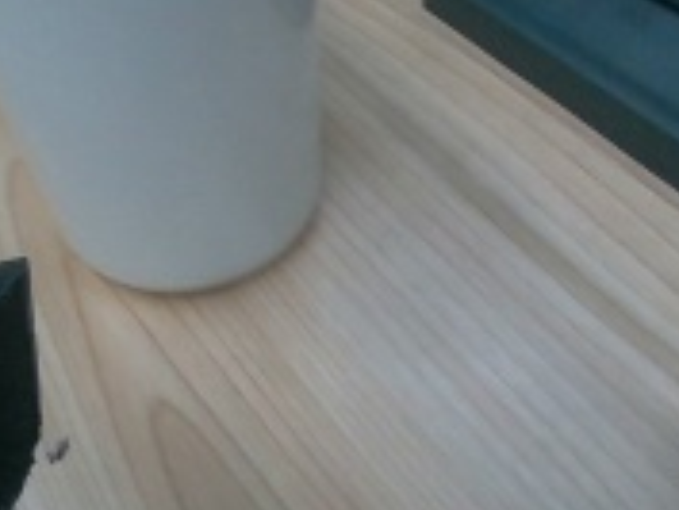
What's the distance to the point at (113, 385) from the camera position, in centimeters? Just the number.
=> 17.6
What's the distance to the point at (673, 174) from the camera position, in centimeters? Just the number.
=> 20.4
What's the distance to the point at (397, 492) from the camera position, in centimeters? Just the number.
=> 16.0
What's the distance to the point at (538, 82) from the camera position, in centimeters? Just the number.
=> 23.0
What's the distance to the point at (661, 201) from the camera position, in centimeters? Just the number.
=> 20.4
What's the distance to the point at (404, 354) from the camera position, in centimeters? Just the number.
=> 17.9
